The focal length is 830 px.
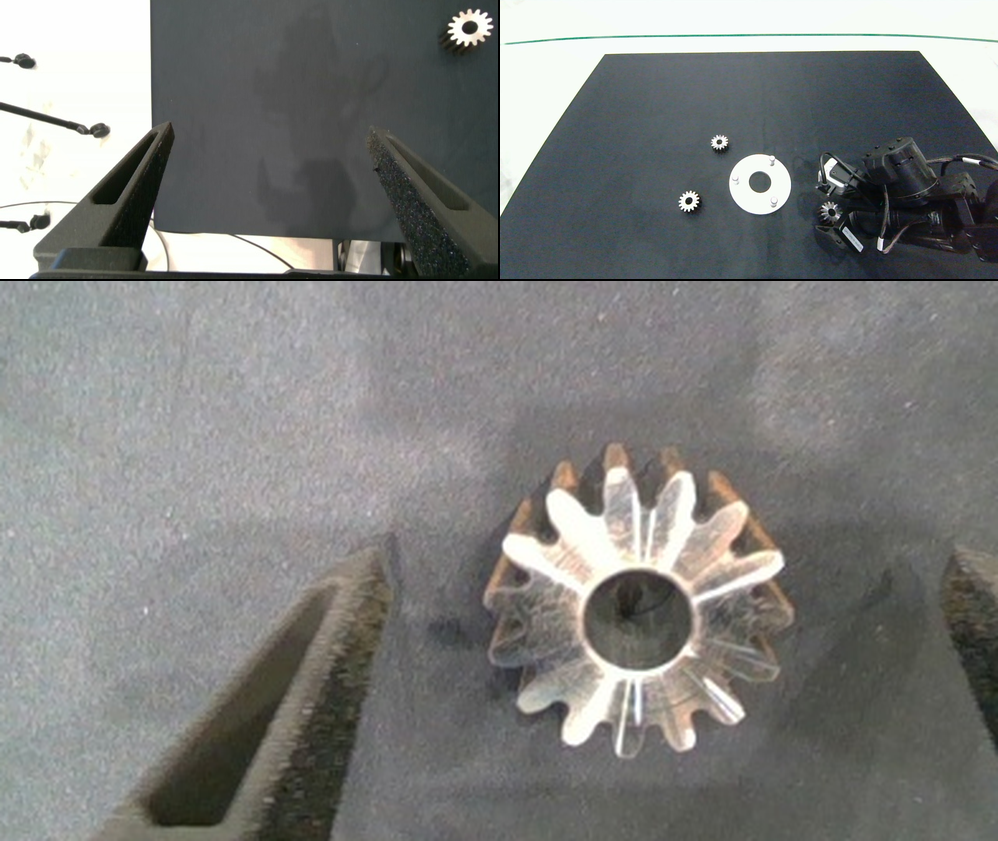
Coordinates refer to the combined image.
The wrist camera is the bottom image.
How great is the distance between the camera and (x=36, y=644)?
0.151m

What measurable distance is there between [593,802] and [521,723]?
0.066ft

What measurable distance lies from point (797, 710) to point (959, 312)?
6.8cm

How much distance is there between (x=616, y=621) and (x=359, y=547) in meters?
0.046

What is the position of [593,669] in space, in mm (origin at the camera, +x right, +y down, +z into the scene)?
(13, 15, 112)

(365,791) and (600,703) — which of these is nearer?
(600,703)

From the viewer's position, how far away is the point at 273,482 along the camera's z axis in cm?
13.7

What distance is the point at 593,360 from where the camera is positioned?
0.126 metres

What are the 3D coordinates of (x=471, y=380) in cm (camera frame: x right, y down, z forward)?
(-0.4, -2.7, 12.9)

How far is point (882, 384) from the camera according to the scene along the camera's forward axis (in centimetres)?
12.1

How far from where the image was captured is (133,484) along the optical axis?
0.141 meters

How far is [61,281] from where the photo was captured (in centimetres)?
13.3

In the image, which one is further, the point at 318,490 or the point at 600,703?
the point at 318,490

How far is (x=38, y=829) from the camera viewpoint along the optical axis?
0.532 ft

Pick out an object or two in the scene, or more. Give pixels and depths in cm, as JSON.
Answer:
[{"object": "planetary gears", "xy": [638, 631], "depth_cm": 11.7}]

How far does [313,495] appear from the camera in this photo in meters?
0.137

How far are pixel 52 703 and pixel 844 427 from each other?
0.471 ft
